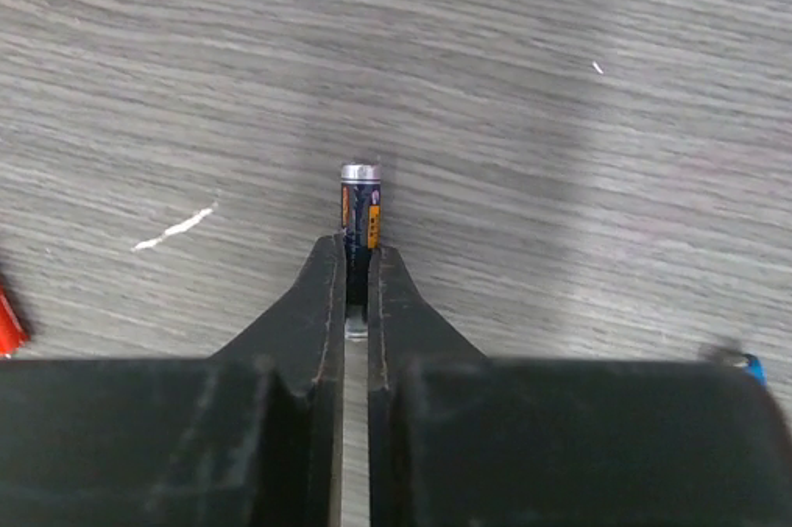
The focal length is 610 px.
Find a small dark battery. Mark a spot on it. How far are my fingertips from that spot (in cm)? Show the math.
Where the fingertips would meet: at (358, 258), depth ≈ 14.9 cm
Small dark battery: at (359, 178), depth ≈ 14.3 cm
Ahead = object depth - fingertip depth = 14.3 - 14.9 = -0.6 cm
Right of the fingertips ≈ 0.0 cm
Down from the fingertips ≈ -1.9 cm
Total distance = sqrt(ahead^2 + right^2 + down^2) = sqrt((-0.6)^2 + 0.0^2 + (-1.9)^2) = 2.0 cm
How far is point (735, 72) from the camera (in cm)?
14.3
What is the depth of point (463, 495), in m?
0.04
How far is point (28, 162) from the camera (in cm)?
15.8
